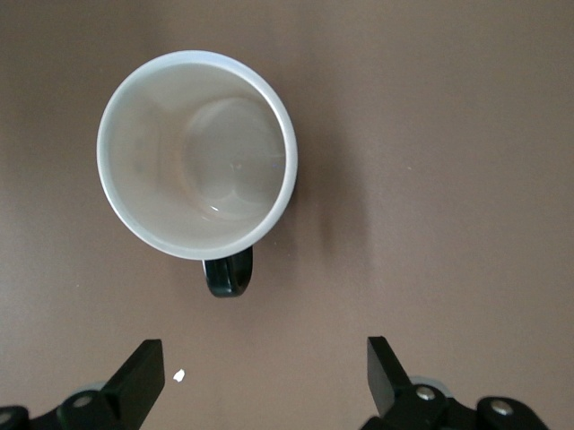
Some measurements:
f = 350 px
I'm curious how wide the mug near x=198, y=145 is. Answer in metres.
About 0.097 metres.
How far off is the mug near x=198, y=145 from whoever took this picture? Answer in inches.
Somewhere near 9.6 inches.
